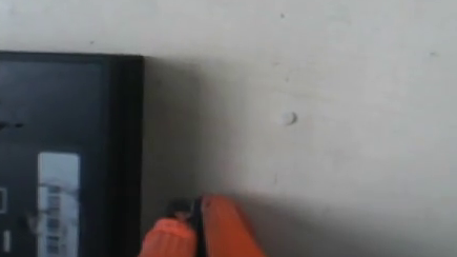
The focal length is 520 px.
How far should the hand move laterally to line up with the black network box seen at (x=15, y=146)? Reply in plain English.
Laterally, the black network box seen at (x=15, y=146) lies away from the gripper tips by 0.038 metres to the left.
